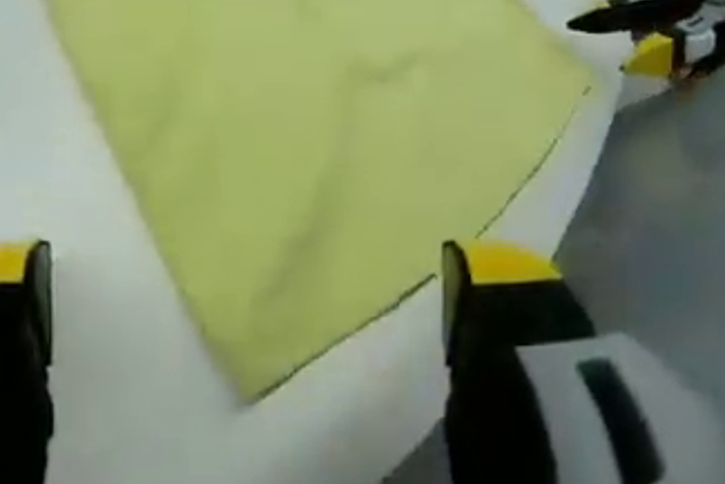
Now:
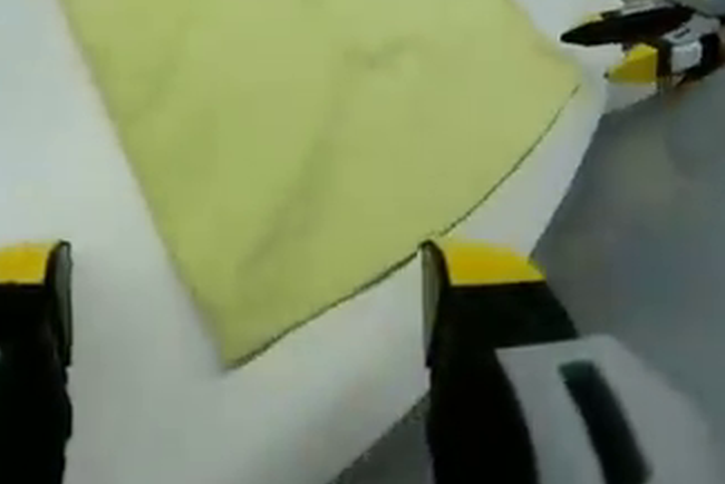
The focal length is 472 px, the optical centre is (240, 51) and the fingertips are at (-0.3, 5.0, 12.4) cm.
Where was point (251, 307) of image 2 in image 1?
[267, 341]
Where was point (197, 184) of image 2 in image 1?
[203, 212]
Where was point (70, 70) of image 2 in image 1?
[68, 100]
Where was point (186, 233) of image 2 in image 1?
[194, 266]
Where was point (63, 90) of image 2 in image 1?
[61, 121]
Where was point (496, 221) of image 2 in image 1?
[512, 233]
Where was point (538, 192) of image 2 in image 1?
[553, 200]
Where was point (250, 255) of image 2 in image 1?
[264, 288]
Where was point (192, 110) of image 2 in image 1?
[197, 137]
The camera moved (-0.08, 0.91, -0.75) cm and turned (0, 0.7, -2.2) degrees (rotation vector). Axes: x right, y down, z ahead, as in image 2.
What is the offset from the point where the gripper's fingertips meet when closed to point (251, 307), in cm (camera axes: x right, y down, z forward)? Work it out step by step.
In image 1: (267, 341)
Lens distortion: too large to triangulate
Depth by eye ≈ 13.7 cm
Right of the camera ≈ 0.3 cm
Down from the camera ≈ 8.3 cm
Offset = (right, down, depth) - fingertips = (0.3, 8.3, 13.7) - (-0.3, 5.0, 12.4) = (0.6, 3.3, 1.3) cm
Would the fingertips close on that exact spot? no
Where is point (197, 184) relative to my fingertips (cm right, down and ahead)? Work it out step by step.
In image 1: (203, 212)
Lens distortion: too large to triangulate
Depth by eye ≈ 16.2 cm
Right of the camera = (x - centre x) × depth / focal length = (197 - 240) × 16.2 / 472 = -1.5 cm
Down from the camera = (y - centre y) × depth / focal length = (184 - 51) × 16.2 / 472 = 4.6 cm
Offset = (right, down, depth) - fingertips = (-1.5, 4.6, 16.2) - (-0.3, 5.0, 12.4) = (-1.2, -0.4, 3.8) cm
Would the fingertips close on that exact spot? no
